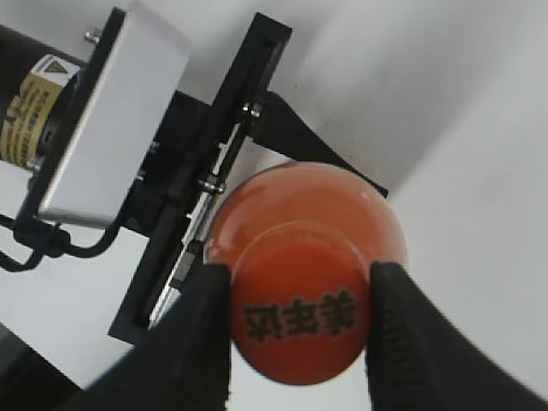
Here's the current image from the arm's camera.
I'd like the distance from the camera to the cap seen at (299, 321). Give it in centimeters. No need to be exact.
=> 11 centimeters
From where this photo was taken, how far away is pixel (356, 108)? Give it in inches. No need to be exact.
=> 13 inches
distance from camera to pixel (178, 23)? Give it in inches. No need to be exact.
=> 14 inches
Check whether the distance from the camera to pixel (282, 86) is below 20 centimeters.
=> No
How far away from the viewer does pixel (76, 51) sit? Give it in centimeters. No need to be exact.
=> 36 centimeters
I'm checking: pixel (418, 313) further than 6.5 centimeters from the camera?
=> Yes
